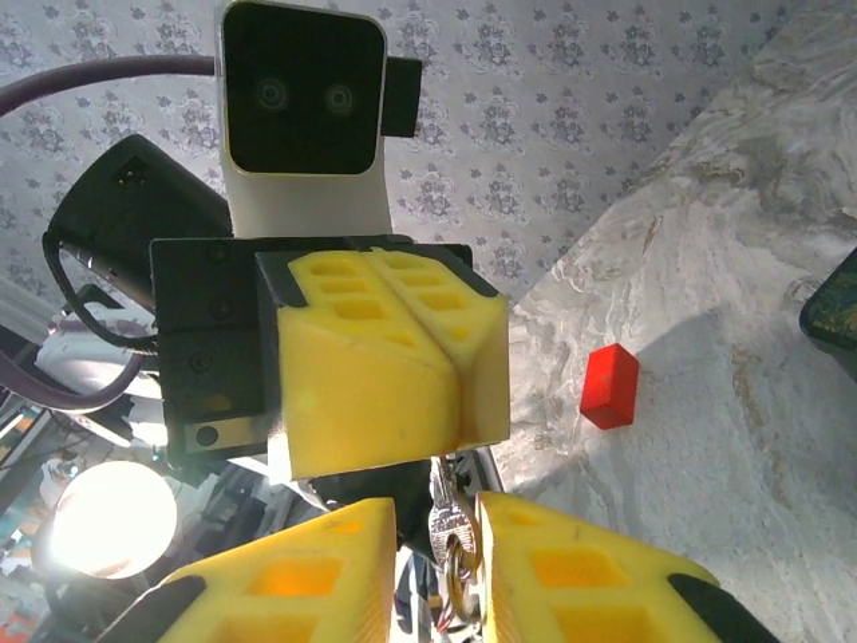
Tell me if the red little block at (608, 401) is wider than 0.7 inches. yes
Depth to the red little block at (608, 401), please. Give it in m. 0.392 metres
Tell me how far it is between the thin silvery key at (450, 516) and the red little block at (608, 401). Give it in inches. 6.1 inches
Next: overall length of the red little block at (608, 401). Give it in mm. 68 millimetres
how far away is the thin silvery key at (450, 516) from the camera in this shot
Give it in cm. 42.2 centimetres
